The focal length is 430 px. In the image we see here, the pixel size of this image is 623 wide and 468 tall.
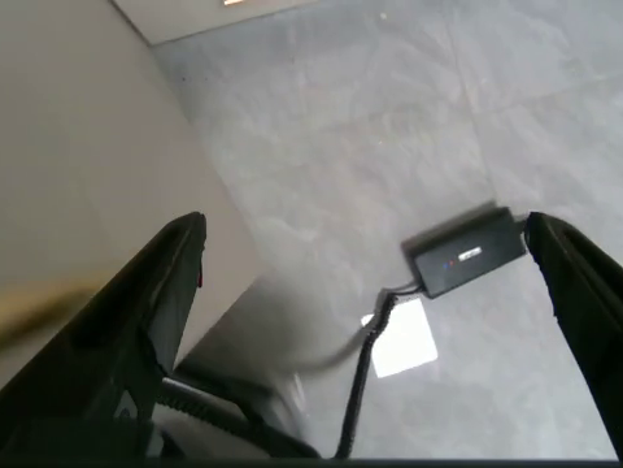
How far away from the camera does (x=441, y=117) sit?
0.780 m

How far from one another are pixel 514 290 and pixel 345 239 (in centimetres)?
32.9

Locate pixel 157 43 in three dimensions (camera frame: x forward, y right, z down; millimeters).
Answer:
(724, -256, -319)

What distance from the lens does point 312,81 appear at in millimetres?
781

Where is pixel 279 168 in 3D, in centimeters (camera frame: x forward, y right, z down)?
(77.6, -5.6, -11.9)

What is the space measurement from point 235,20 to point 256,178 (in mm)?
272

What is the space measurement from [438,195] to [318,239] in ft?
0.776

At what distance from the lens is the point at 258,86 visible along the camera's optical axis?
77.9 centimetres

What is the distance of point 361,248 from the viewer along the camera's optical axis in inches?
30.70

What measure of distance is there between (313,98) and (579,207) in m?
0.544

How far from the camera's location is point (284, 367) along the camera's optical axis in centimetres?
79.6

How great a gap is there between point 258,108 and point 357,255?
32.3 cm

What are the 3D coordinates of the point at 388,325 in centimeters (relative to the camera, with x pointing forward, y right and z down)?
(78.1, 14.4, 17.0)

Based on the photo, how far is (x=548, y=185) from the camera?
775 mm

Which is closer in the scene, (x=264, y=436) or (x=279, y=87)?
(x=264, y=436)

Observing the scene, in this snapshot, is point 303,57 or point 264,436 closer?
point 264,436

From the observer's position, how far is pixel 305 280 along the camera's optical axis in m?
0.784

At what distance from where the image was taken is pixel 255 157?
2.545ft

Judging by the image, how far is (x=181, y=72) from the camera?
0.776 meters

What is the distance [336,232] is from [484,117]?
353 mm

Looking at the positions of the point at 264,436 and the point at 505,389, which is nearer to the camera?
the point at 264,436
